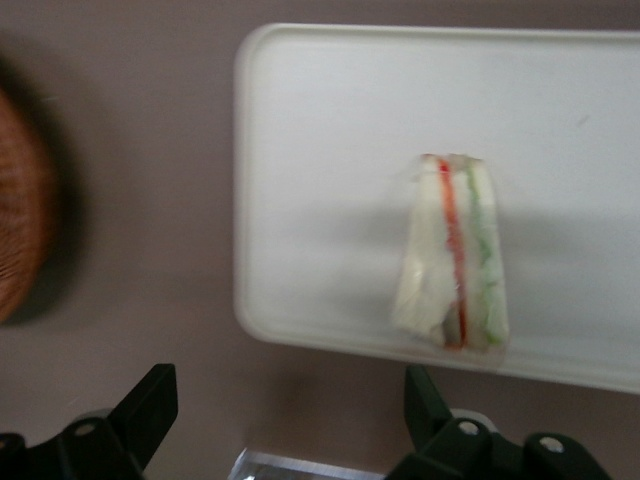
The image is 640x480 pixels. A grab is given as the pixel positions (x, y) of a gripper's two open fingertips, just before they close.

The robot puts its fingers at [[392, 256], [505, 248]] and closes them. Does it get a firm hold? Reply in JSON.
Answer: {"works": true}

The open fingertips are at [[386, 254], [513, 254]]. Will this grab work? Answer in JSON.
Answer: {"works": true}

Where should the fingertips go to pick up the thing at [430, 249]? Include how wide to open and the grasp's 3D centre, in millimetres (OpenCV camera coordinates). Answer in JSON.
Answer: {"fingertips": [[389, 249], [511, 254]], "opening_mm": 85, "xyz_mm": [92, 5, 282]}

